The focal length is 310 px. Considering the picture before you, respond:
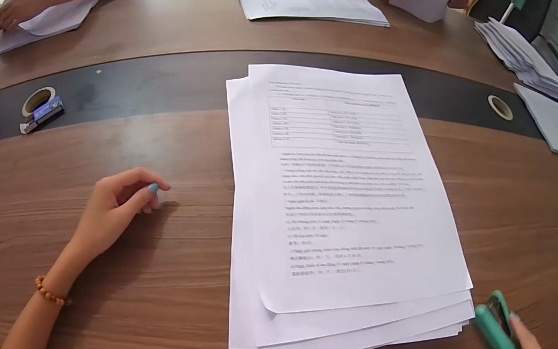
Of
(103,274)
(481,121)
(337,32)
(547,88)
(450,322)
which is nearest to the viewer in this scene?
(450,322)

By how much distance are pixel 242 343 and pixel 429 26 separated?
2.874ft

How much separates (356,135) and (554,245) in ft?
1.28

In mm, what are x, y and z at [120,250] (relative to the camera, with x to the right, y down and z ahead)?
(-174, 77, 302)

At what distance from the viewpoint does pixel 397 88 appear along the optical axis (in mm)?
392

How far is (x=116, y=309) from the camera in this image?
10.45 inches

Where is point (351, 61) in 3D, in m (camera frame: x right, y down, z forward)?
(0.127, -0.206, 0.524)

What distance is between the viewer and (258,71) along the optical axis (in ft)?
1.24

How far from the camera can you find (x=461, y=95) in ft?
1.77

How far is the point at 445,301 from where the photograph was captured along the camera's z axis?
9.49 inches

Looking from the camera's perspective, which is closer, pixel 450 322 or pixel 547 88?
pixel 450 322

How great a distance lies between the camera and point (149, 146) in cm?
37.0

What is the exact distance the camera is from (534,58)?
68.3 centimetres

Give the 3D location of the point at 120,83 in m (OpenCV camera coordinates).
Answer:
(-0.250, -0.156, 0.441)

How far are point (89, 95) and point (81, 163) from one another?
14.4 cm

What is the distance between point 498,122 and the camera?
52.3 cm

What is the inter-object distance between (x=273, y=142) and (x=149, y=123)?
0.608 feet

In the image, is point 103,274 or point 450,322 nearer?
point 450,322

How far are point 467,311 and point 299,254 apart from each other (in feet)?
0.57

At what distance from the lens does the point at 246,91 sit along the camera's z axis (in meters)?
0.36

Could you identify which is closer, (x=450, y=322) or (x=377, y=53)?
(x=450, y=322)

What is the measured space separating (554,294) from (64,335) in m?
0.65

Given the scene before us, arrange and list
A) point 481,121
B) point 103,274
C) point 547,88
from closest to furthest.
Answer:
point 103,274
point 481,121
point 547,88
